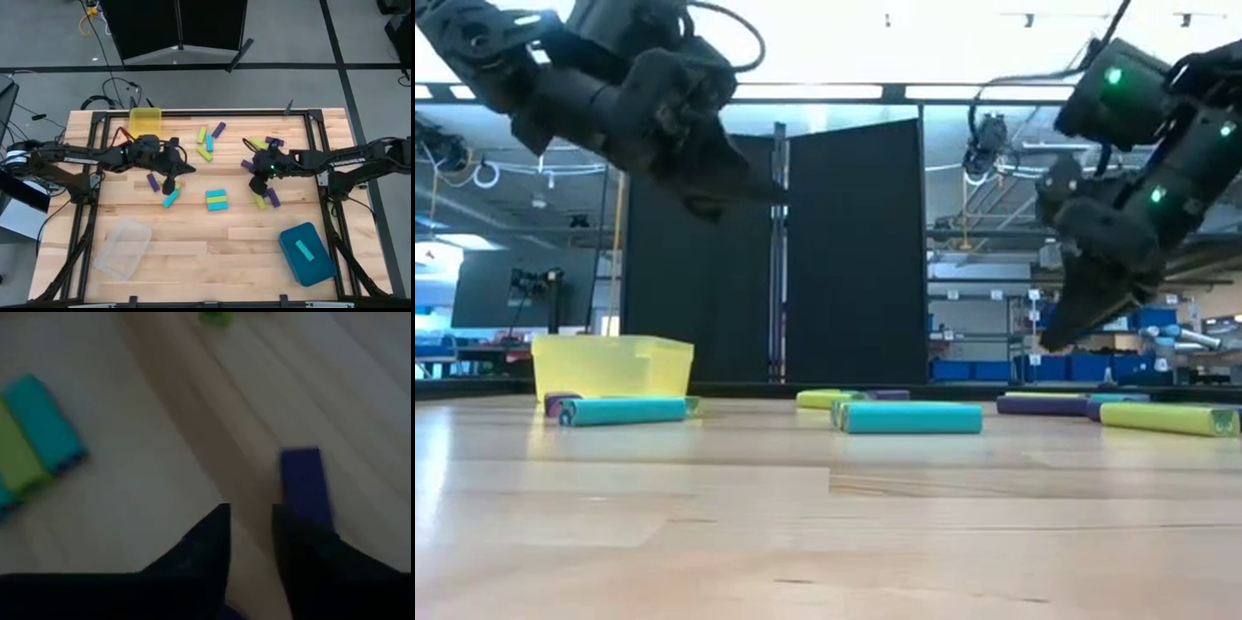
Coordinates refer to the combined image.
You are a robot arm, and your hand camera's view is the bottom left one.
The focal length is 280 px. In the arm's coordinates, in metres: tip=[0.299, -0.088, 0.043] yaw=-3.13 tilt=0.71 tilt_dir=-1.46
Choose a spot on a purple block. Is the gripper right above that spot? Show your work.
Purple block: at (304, 483)
Spot straight below the gripper: (251, 531)
Offset right in the picture ≈ 0.029 m
Offset up in the picture ≈ 0.025 m
Picture right, in the arm's axes = (cos(yaw), sin(yaw)) = (cos(-3.13), sin(-3.13)) = (-1.000, -0.012)
Picture up, in the arm's axes = (-sin(yaw), cos(yaw)) = (0.012, -1.000)
Move = offset right * picture right + offset up * picture up = 0.029 * (-1.000, -0.012) + 0.025 * (0.012, -1.000) = (-0.029, -0.025) m
Goal = tip + move = (0.299, -0.088) + (-0.029, -0.025) = (0.270, -0.113) m
Length of the move = sqrt((-0.029)^2 + (-0.025)^2) = 0.038 m
Lined up (within 0.02 m)? 0.038 >= 0.02, so no
